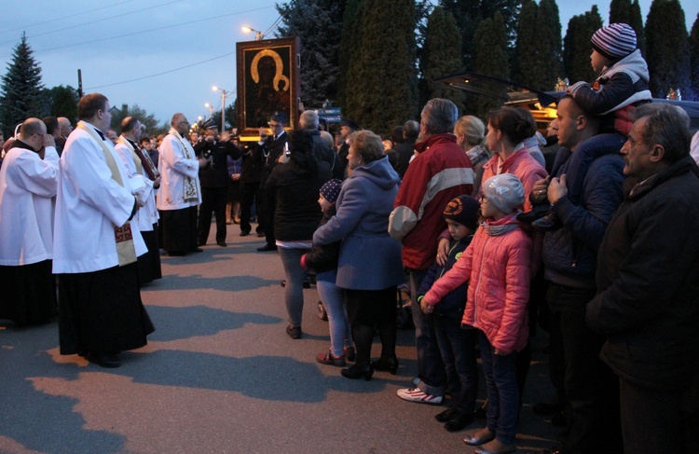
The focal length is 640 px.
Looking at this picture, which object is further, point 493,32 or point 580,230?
point 493,32

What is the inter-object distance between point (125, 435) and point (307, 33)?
24.5 m

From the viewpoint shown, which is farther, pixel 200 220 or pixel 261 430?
pixel 200 220

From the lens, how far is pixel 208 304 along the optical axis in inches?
303

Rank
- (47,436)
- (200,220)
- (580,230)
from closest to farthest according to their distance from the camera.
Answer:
(580,230) → (47,436) → (200,220)

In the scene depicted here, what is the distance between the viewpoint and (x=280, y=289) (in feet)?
27.6

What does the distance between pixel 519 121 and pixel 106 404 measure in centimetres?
360

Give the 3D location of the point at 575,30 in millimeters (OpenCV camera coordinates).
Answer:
(10800, -9397, 30812)

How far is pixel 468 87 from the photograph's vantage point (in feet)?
33.0

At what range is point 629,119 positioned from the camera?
356 centimetres

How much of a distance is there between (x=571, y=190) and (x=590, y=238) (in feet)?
1.17

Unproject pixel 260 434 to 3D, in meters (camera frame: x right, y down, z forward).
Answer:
(-0.59, 1.38, 4.29)

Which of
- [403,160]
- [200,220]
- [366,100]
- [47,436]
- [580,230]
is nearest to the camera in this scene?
[580,230]

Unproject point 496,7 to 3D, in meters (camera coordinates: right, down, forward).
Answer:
(8.52, -12.71, 37.41)

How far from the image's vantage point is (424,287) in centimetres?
454

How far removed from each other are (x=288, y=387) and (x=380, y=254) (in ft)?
4.22

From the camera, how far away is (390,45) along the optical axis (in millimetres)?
25656

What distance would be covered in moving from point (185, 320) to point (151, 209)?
231 cm

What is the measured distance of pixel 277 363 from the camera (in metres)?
5.68

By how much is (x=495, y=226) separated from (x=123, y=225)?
131 inches

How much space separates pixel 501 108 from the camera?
444cm

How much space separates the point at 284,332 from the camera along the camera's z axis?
259 inches
